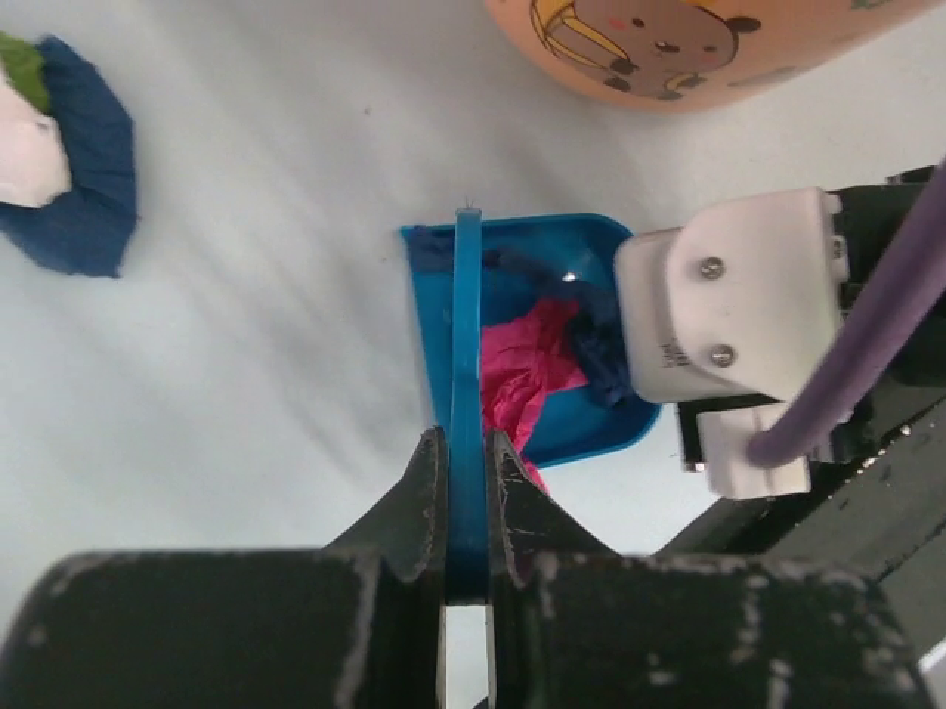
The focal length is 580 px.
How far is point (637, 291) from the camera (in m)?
0.143
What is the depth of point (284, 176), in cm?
27.5
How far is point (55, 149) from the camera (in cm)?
23.4
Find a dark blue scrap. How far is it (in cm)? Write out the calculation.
Location: (80, 235)
Edges: (55, 269), (100, 77)
Size in pixels = √((100 - 55)² + (269 - 77)²) = 197 px
True size ≈ 8.9 cm
Distance = focal length · true size / size in pixels = 580 · 8.9 / 197 = 26.2 cm
